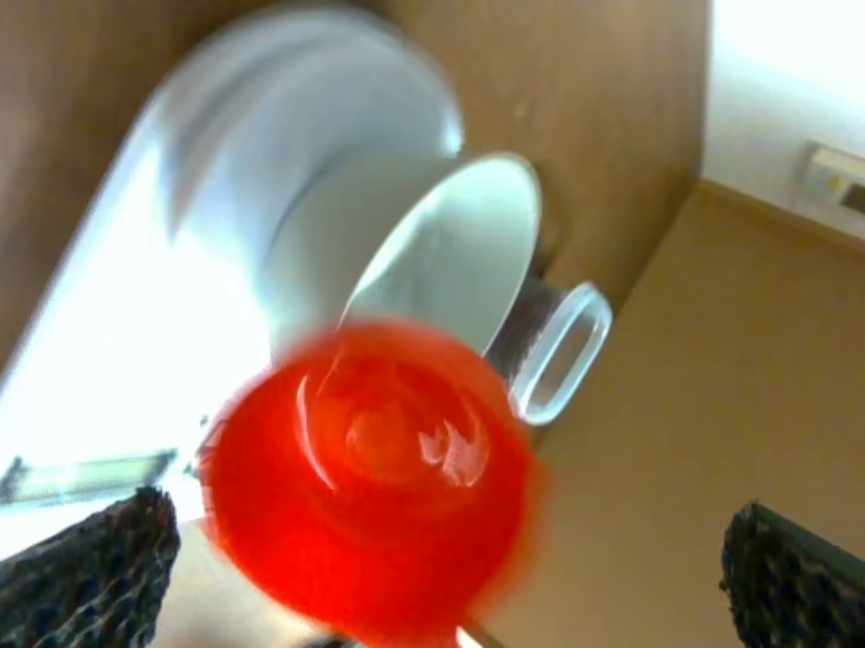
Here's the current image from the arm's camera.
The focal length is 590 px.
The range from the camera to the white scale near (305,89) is 17.3 centimetres.
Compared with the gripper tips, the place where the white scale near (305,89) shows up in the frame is higher.
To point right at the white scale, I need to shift 4.6 centimetres left and 5.9 centimetres up.
